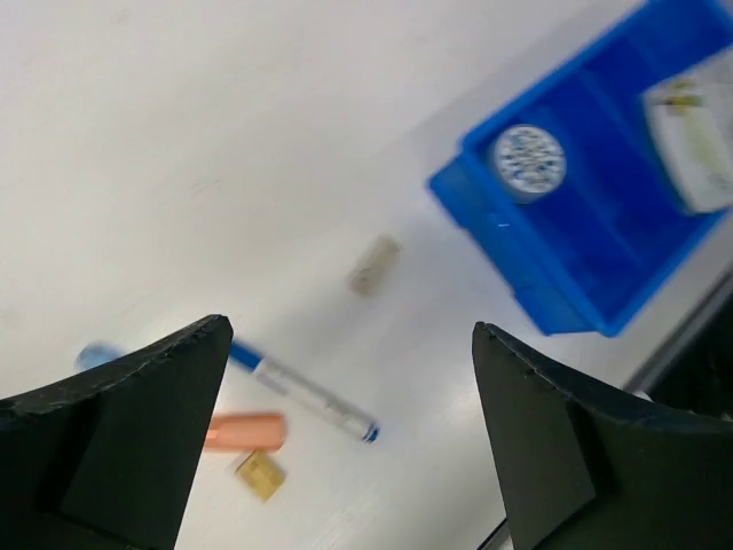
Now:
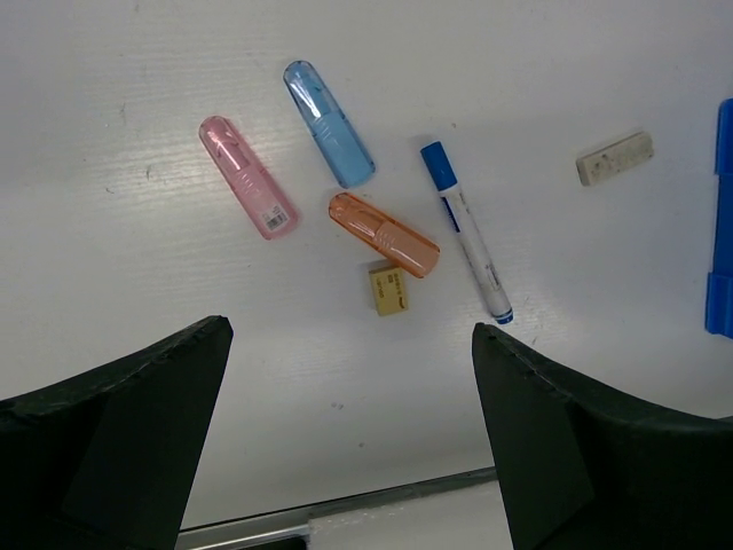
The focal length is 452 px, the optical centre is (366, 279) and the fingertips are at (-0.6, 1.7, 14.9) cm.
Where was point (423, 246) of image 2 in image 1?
[263, 424]
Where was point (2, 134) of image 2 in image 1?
out of view
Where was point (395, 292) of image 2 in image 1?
[263, 476]
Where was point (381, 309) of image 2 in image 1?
[262, 496]
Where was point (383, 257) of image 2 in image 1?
[238, 452]
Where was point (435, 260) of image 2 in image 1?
[284, 427]
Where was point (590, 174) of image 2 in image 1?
[362, 287]
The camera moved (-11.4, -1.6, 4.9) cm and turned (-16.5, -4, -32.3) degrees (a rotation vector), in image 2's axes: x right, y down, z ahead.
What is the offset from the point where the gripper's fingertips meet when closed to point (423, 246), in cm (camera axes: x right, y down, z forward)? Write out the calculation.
Match in image 1: (263, 424)
Lens distortion: small
With the camera's turn undone = (263, 424) rotated by (16.5, 4, 32.3) degrees = (273, 230)
Disparity in x = 273 − 423 = -150 px
Pixels from centre = 273 − 366 = -93 px
Depth = (focal length × move right − pixels from centre × move ahead) / disparity = (452 × (-11.4) − (-93) × 4.9) / (-150) = (-5152.8 − (-455.7)) / (-150) = -4697.1 / (-150) = 31.3 cm
Right of the camera = (x − centre x) × depth / focal length = (423 − 366) × 31.3 / 452 = 3.9 cm
Down from the camera = (y − centre y) × depth / focal length = (246 − 279) × 31.3 / 452 = -2.3 cm
Offset = (right, down, depth) − fingertips = (3.9, -2.3, 31.3) − (-0.6, 1.7, 14.9) = (4.5, -4.0, 16.4) cm
If I closed now, would that point be between the fingertips? no
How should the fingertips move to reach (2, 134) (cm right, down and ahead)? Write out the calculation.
Match in image 1: out of view, so can't triangulate
Estimated depth ≈ 26.9 cm
Right of the camera ≈ -22.0 cm
Down from the camera ≈ -8.7 cm
Offset = (right, down, depth) − fingertips = (-22.0, -8.7, 26.9) − (-0.6, 1.7, 14.9) = (-21.4, -10.4, 12.0) cm
If I closed now, would that point be between the fingertips? no
